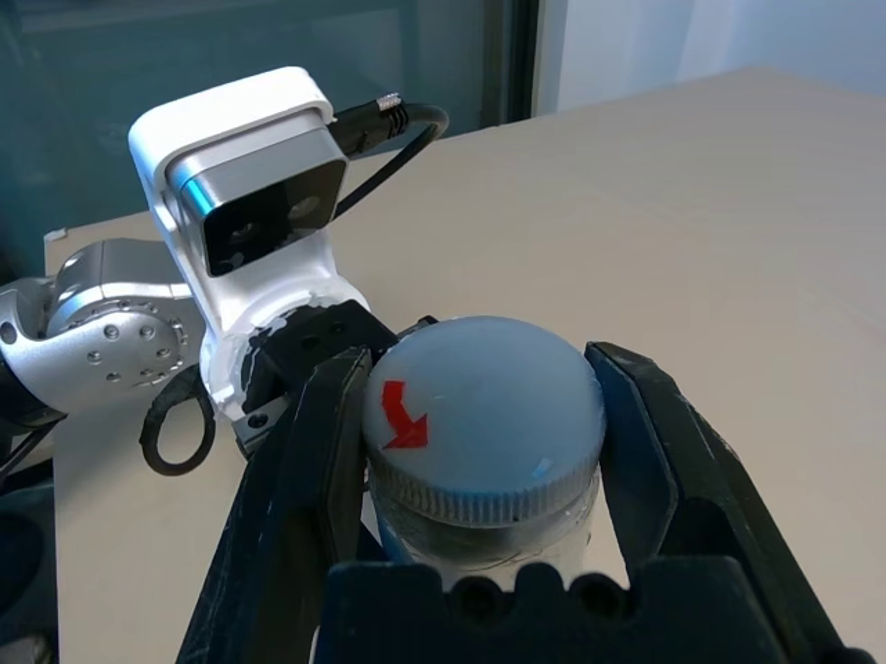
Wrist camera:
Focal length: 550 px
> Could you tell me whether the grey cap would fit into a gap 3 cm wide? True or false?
false
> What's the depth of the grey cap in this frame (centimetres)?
10.7 cm
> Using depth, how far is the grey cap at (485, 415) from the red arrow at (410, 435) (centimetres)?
1.5 cm
